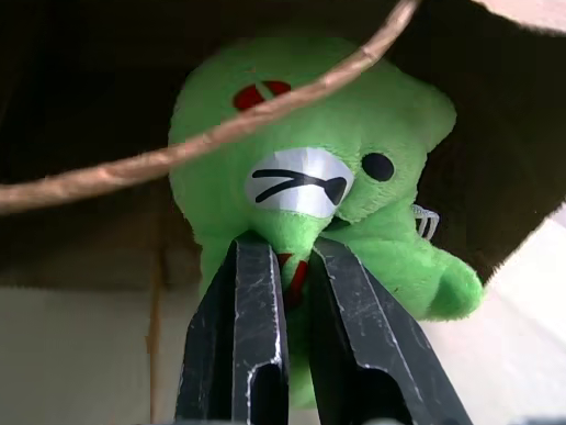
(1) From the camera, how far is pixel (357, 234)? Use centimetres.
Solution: 10.1 cm.
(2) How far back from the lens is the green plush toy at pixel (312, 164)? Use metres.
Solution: Estimated at 0.087 m.
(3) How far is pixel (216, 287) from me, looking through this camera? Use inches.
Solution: About 3.0 in.
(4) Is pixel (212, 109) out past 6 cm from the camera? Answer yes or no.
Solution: Yes
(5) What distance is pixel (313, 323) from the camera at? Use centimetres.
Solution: 8.3 cm or so.
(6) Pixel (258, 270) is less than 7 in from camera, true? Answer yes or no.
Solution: Yes
